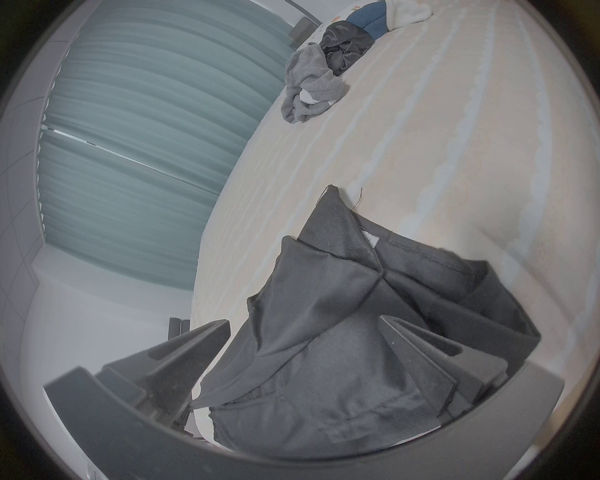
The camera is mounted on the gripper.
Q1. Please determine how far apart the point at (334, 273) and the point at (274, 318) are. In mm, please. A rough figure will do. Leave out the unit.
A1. 110

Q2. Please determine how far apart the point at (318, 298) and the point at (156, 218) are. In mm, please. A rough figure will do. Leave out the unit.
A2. 2021

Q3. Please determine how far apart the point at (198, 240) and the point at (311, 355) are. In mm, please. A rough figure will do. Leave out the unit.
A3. 1996

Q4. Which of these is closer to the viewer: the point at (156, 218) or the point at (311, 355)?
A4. point at (311, 355)

